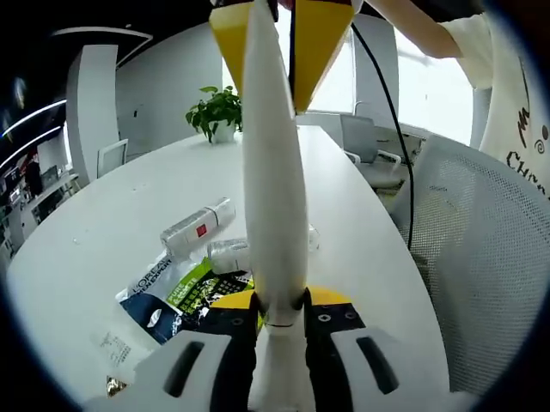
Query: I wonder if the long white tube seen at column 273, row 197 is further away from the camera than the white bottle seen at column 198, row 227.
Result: No.
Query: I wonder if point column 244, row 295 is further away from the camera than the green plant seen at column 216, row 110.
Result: No.
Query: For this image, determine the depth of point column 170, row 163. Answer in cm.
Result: It's 62.1 cm away.
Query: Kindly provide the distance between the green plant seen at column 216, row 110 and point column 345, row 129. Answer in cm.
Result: That's roughly 119.5 cm.
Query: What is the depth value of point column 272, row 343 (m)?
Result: About 0.116 m from the camera.
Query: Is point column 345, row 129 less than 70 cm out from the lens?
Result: No.
